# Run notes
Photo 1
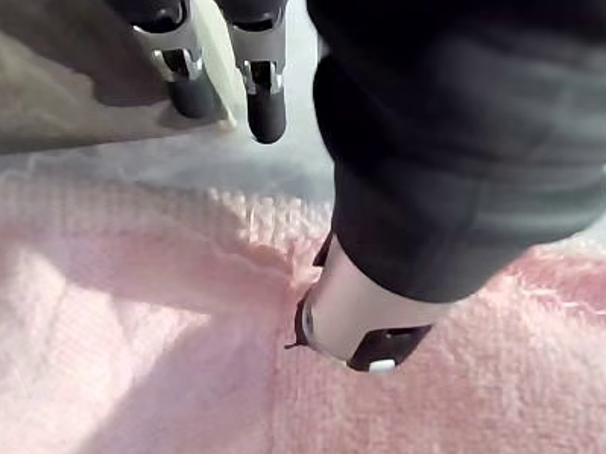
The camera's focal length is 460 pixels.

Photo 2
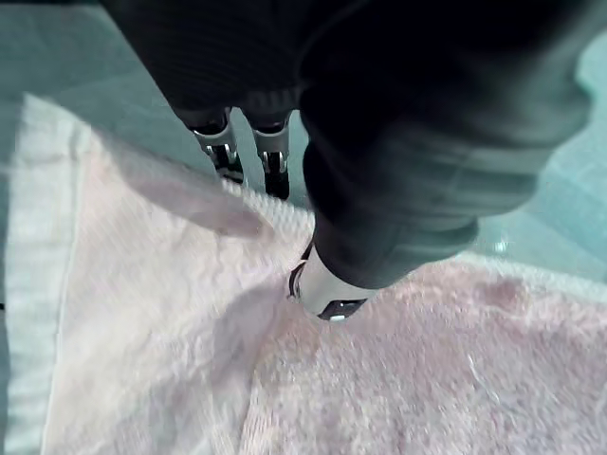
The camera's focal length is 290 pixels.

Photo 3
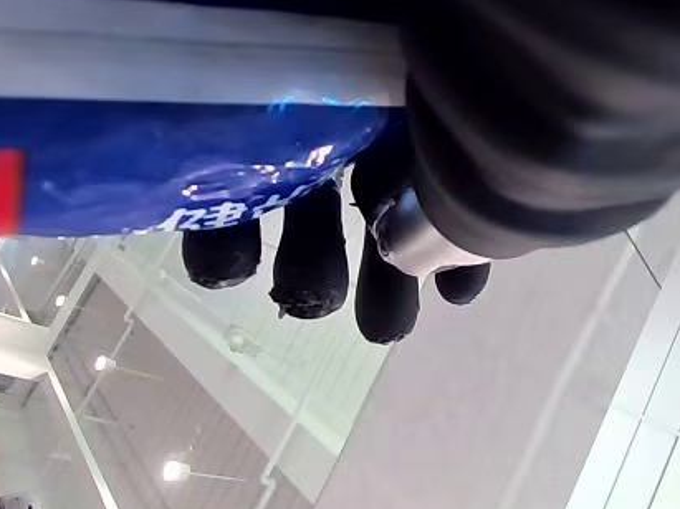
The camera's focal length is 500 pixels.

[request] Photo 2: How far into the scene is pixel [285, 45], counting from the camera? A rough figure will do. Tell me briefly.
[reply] About 5 cm from the camera.
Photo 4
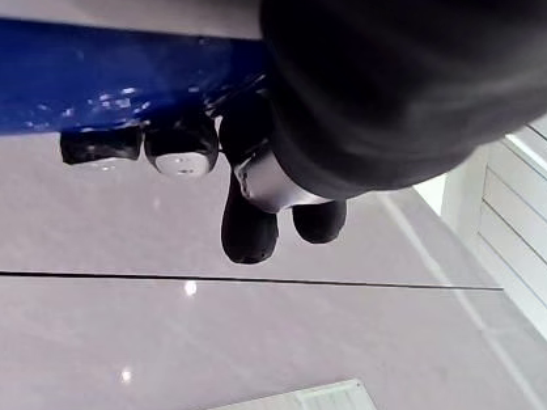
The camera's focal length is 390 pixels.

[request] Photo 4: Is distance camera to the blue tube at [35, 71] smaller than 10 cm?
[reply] yes
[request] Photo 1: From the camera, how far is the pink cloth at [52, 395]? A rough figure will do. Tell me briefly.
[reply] The camera is 14 cm from the pink cloth at [52, 395].
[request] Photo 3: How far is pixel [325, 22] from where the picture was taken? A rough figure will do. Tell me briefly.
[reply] Somewhere near 7 cm.
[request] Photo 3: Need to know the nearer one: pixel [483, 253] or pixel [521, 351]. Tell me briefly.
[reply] That's pixel [483, 253].
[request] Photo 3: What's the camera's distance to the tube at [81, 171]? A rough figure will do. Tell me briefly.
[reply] I'd estimate 7 cm.
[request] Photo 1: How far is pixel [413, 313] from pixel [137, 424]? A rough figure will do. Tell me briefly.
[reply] Close to 9 cm.
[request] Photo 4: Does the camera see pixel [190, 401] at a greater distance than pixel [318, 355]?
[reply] no
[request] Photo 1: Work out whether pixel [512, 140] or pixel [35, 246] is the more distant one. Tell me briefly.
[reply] Pixel [35, 246] is more distant.
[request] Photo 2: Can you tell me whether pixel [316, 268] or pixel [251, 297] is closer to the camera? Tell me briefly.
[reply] Pixel [316, 268].
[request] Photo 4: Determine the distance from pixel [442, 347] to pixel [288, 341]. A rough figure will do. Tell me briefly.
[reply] I'd say 41 cm.
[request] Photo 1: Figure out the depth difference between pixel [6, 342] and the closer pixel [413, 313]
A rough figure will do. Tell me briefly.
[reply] Pixel [6, 342] is farther by 5 cm.
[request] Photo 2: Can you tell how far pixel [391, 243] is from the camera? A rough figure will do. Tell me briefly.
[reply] 6 cm or so.
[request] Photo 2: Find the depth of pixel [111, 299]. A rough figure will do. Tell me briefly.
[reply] Somewhere near 11 cm.
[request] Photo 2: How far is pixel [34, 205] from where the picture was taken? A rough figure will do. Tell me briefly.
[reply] About 12 cm from the camera.
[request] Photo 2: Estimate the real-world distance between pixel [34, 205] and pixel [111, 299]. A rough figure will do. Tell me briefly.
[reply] About 6 cm, straight-line.
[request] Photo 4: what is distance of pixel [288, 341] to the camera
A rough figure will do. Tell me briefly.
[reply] About 65 cm from the camera.
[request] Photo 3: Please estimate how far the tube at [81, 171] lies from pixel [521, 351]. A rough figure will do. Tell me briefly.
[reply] I get 108 cm.
